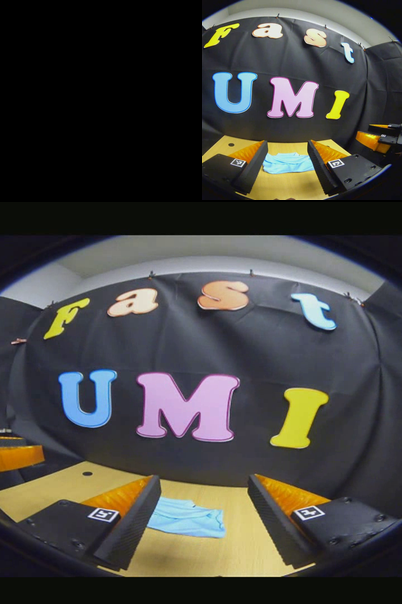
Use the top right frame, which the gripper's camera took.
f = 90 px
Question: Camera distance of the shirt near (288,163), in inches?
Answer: Roughly 17.2 inches from the viewpoint.

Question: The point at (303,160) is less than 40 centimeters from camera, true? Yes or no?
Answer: No.

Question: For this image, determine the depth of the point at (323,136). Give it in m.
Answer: The depth is 0.794 meters.

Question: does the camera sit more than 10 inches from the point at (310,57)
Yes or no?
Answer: Yes.

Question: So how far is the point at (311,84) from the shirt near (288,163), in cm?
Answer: Estimated: 64.2 centimeters.

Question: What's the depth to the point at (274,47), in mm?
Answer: Around 494 millimeters.

